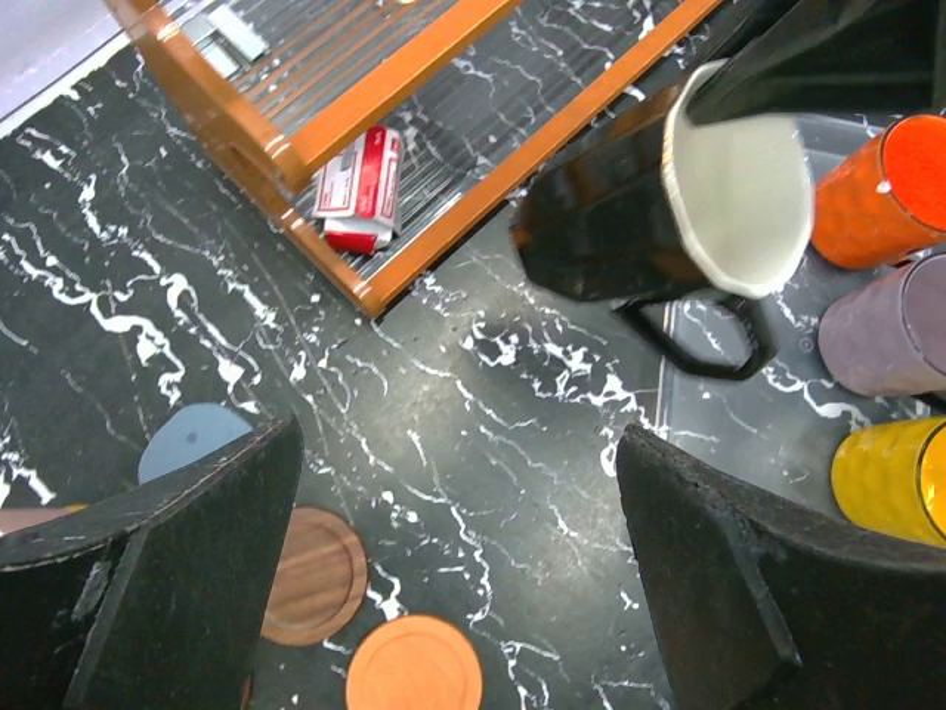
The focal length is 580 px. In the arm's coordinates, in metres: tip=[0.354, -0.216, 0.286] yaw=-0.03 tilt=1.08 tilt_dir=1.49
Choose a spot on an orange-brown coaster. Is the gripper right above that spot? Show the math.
Orange-brown coaster: pixel (320, 583)
Where the gripper would land: (421, 461)
Gap right in the image ≈ -0.066 m
Gap up in the image ≈ -0.082 m
Image right, in the arm's axes = (cos(yaw), sin(yaw)) = (cos(-0.03), sin(-0.03)) = (1.000, -0.030)
Image up, in the arm's axes = (-sin(yaw), cos(yaw)) = (0.030, 1.000)
Move = gap right × image right + gap up × image up = -0.066 × (1.000, -0.030) + (-0.082) × (0.030, 1.000) = (-0.068, -0.080) m
New position = tip + move = (0.354, -0.216) + (-0.068, -0.080) = (0.286, -0.296) m
Length of the move = √((-0.068)² + (-0.080)²) = 0.105 m
Lined up (within 0.02 m)? 0.105 ≥ 0.02, so no
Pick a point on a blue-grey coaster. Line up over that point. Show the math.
Blue-grey coaster: pixel (198, 429)
Where the gripper would land: (421, 461)
Gap right in the image ≈ -0.156 m
Gap up in the image ≈ 0.019 m
Image right, in the arm's axes = (cos(yaw), sin(yaw)) = (cos(-0.03), sin(-0.03)) = (1.000, -0.030)
Image up, in the arm's axes = (-sin(yaw), cos(yaw)) = (0.030, 1.000)
Move = gap right × image right + gap up × image up = -0.156 × (1.000, -0.030) + 0.019 × (0.030, 1.000) = (-0.155, 0.024) m
New position = tip + move = (0.354, -0.216) + (-0.155, 0.024) = (0.199, -0.192) m
Length of the move = √((-0.155)² + 0.024²) = 0.157 m
Lined up already (within 0.02 m)? 0.157 ≥ 0.02, so no
